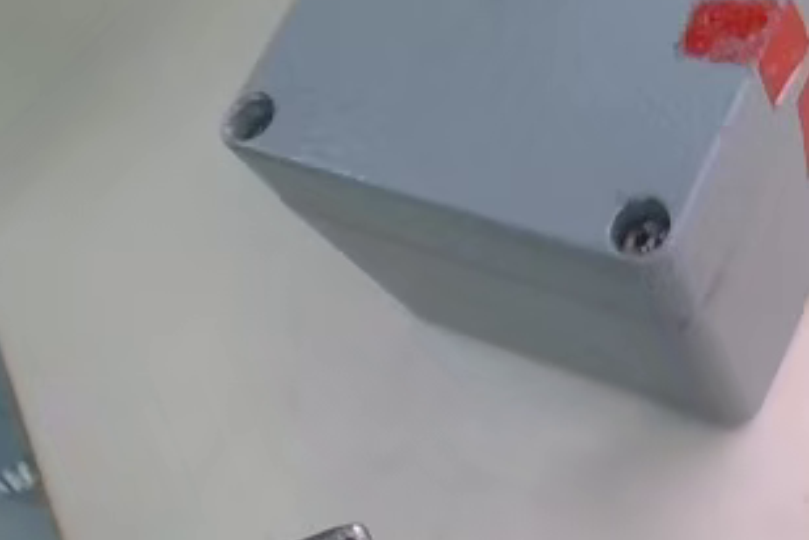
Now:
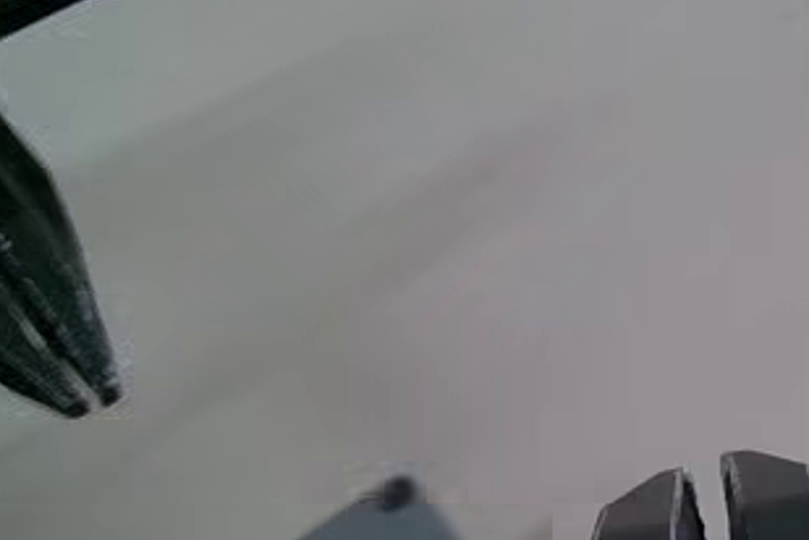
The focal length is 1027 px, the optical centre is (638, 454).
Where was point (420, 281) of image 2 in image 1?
out of view
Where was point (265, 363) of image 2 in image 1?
out of view
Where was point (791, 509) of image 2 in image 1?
on the gripper
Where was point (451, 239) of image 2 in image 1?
out of view
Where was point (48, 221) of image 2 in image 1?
out of view
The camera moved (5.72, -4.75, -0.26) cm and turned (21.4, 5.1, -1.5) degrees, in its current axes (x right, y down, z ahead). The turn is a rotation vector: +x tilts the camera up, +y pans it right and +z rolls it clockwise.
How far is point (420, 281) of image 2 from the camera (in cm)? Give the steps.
In image 1: out of view, so can't triangulate
Estimated depth ≈ 30.0 cm
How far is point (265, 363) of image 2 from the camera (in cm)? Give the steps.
In image 1: out of view, so can't triangulate
Estimated depth ≈ 28.3 cm
